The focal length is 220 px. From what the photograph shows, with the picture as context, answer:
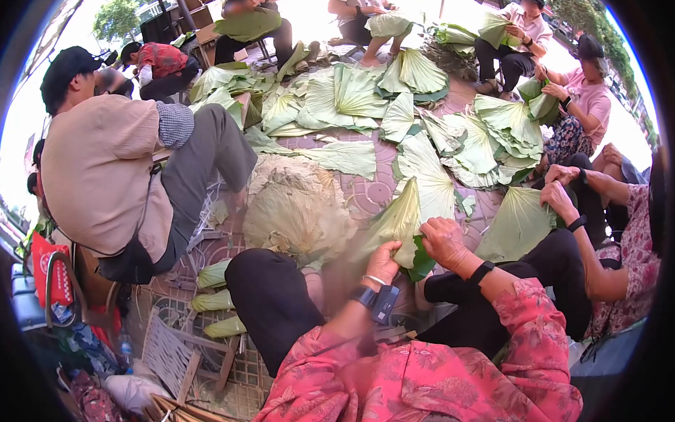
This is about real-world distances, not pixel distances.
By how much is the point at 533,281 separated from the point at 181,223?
808 mm

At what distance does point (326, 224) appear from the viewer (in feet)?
2.509

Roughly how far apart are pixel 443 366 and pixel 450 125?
1053mm

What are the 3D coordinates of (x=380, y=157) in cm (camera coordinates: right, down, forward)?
(18.8, -23.0, 92.3)

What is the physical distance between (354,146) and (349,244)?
458 millimetres

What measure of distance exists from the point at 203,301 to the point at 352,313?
586 mm

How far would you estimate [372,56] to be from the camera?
3.819 ft

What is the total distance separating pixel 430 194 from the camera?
0.826 m

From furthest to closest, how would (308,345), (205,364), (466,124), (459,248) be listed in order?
(466,124), (205,364), (459,248), (308,345)

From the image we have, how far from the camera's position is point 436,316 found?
0.635 m

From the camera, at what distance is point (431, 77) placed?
1.041 m

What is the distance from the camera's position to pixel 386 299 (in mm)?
348

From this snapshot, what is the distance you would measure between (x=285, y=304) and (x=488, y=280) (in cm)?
35.8

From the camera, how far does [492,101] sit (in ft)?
2.862

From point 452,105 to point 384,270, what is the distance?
3.582 ft

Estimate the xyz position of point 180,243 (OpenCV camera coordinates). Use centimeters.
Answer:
(-43.4, 9.6, 49.1)

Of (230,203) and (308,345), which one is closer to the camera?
(308,345)

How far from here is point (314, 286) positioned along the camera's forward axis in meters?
0.628

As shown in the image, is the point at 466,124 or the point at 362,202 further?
the point at 466,124

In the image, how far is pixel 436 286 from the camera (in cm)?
60.7

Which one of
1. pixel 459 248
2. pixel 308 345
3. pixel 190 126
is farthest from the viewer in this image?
pixel 190 126

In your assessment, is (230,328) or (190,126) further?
(230,328)

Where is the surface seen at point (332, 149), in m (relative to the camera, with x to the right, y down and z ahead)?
(-0.023, -0.274, 0.962)
